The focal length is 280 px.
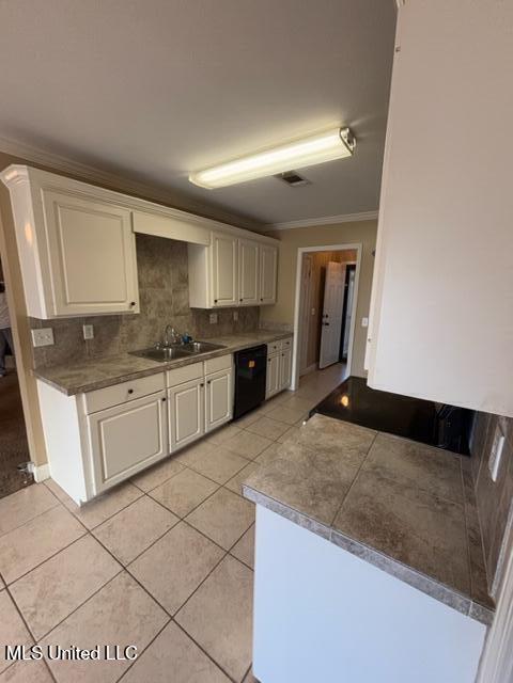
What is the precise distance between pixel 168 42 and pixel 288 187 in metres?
1.57

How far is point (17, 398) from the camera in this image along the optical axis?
3.55 metres

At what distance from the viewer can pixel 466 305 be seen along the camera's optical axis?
1.80 feet

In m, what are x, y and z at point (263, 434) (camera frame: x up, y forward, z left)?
(-0.97, 2.94, -0.07)

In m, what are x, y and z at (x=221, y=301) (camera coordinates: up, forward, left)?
(0.45, 3.19, 0.39)

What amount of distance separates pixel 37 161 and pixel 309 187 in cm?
204

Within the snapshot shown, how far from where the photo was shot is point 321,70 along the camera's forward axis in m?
1.20

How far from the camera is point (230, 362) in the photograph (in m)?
2.95

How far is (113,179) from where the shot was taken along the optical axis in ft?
7.70

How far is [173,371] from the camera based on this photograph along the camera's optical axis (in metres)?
2.33

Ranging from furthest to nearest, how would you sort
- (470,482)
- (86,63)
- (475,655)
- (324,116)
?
(324,116)
(86,63)
(470,482)
(475,655)

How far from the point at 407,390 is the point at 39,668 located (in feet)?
5.96

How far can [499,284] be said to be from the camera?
1.68 feet

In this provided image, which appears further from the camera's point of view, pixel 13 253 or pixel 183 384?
pixel 183 384

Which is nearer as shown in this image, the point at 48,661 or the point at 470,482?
the point at 470,482

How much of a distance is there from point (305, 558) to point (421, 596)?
0.31m

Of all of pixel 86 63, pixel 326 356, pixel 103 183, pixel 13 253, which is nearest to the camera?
pixel 86 63

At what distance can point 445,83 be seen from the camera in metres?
0.52

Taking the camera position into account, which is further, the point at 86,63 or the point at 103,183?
the point at 103,183

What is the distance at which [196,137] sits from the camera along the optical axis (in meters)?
1.73

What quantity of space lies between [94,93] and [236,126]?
0.71 meters

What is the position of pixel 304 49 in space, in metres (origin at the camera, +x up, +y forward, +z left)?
(1.13, 1.10, -0.18)

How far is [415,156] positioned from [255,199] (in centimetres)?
256
